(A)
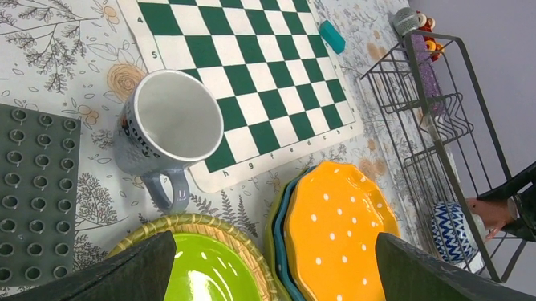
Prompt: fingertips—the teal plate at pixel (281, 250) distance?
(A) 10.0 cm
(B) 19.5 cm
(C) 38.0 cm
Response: (B) 19.5 cm

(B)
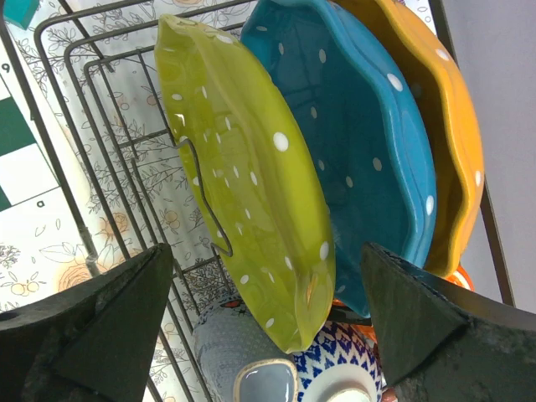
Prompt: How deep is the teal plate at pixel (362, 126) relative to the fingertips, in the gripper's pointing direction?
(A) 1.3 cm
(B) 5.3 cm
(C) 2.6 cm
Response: (B) 5.3 cm

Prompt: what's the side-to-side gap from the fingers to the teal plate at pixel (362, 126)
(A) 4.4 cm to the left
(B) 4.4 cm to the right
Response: (B) 4.4 cm to the right

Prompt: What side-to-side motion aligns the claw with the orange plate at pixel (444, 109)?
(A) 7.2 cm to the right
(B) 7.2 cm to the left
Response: (A) 7.2 cm to the right

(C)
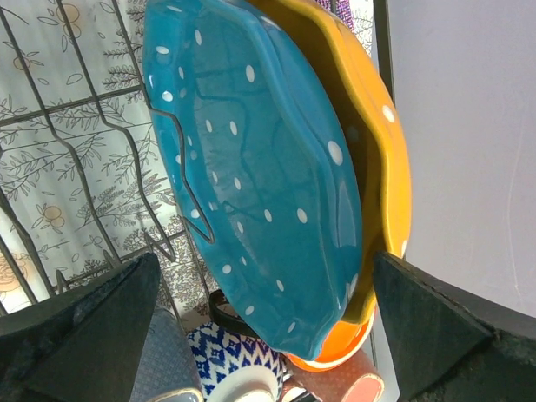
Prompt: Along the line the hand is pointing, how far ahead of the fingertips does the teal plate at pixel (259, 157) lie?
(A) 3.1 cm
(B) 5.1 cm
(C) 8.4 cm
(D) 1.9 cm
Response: (B) 5.1 cm

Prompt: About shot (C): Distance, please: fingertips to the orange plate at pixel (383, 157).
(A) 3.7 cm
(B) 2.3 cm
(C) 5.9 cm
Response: (C) 5.9 cm

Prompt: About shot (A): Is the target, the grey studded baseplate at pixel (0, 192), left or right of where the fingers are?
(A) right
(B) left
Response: (B) left

